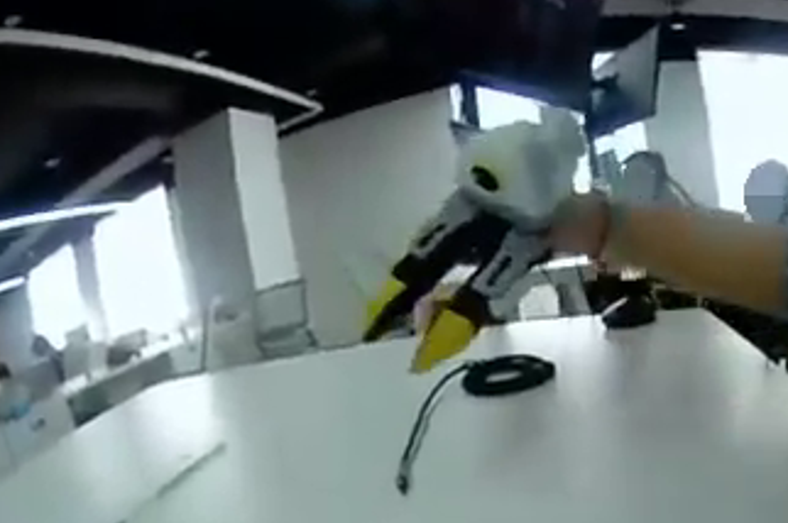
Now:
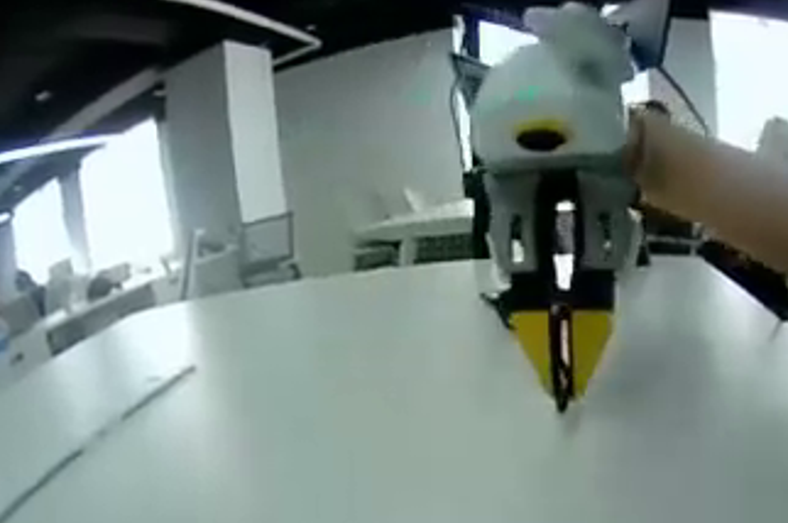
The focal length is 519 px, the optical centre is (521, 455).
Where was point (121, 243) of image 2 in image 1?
[136, 309]
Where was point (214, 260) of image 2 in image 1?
[230, 327]
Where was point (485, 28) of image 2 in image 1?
[482, 93]
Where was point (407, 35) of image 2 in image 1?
[407, 98]
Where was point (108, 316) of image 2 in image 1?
[131, 384]
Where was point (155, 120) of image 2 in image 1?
[164, 187]
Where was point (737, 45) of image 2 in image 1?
[726, 83]
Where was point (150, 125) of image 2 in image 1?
[160, 192]
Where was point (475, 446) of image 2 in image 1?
[495, 510]
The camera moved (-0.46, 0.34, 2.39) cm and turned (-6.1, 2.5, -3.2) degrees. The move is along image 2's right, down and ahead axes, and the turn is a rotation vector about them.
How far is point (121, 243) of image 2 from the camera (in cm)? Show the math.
In image 1: (136, 309)
Lens distortion: too large to triangulate
Estimated depth ≈ 412.0 cm
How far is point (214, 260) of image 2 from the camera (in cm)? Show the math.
In image 1: (230, 327)
Lens distortion: too large to triangulate
Estimated depth ≈ 299.5 cm
